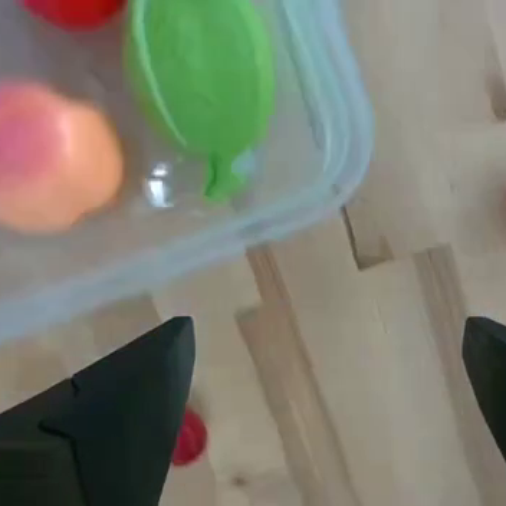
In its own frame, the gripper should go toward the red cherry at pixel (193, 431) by five centimetres to the left and eight centimetres down.
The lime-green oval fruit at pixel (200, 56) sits ten centimetres from the gripper's fingertips.
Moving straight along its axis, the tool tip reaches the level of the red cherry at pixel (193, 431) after six centimetres.
